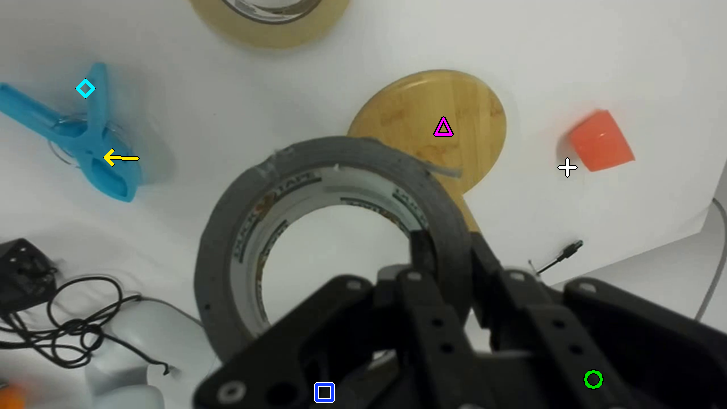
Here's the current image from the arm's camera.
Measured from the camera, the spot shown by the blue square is 10 cm away.
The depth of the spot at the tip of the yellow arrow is 34 cm.
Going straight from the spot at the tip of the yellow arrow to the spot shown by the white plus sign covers 48 cm.
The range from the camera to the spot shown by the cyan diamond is 32 cm.
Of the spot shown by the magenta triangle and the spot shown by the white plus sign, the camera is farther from the spot shown by the white plus sign.
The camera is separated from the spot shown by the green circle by 8 cm.
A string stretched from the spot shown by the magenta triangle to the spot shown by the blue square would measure 33 cm.
